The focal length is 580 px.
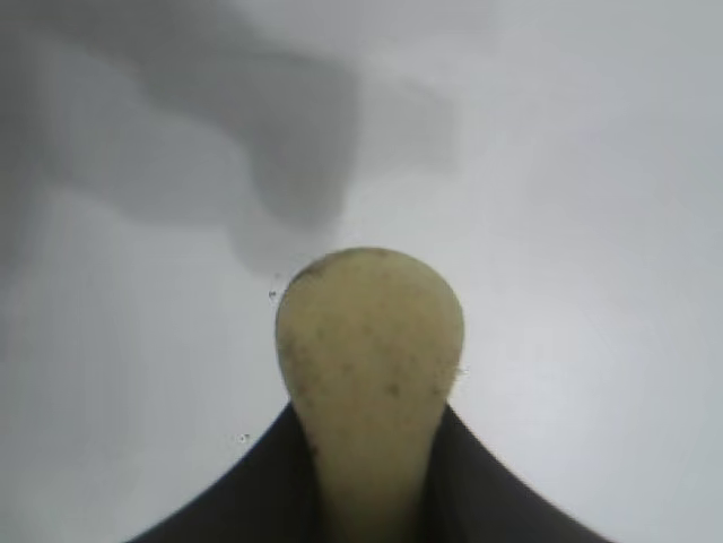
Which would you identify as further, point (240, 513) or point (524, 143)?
point (524, 143)

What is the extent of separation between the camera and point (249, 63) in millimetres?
204

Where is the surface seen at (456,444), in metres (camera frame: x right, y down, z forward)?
(0.014, 0.028, 0.088)

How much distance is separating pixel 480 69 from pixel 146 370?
16.7 centimetres

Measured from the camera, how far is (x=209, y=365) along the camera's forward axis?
8.84 inches

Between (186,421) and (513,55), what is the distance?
0.602 feet

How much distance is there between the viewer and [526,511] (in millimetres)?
71

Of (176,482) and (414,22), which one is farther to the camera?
(176,482)

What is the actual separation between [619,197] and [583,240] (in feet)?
0.066

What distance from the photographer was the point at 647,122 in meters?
0.211

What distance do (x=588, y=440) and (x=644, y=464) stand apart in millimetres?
26

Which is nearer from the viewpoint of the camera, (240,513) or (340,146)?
(240,513)

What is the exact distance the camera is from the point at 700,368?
0.229 meters

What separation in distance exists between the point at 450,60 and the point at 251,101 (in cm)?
7.2

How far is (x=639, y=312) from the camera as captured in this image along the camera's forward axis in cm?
22.4

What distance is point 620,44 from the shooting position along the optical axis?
0.673 ft

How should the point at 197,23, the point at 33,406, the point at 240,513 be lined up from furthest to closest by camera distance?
the point at 33,406
the point at 197,23
the point at 240,513

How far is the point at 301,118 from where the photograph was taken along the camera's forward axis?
8.17 inches

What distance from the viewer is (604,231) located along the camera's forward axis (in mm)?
218

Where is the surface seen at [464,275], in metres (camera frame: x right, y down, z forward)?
(0.038, 0.006, 0.220)

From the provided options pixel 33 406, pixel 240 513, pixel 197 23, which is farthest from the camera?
pixel 33 406

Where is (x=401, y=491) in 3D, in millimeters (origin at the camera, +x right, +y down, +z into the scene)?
(6, 35, 89)

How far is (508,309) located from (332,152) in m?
0.090
